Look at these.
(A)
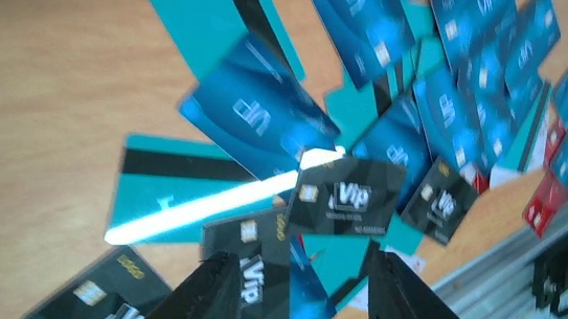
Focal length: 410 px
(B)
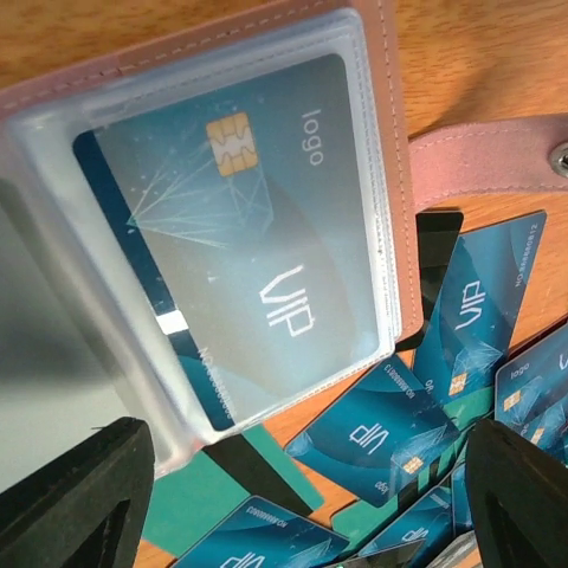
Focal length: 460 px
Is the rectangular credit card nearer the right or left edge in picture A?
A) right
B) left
B
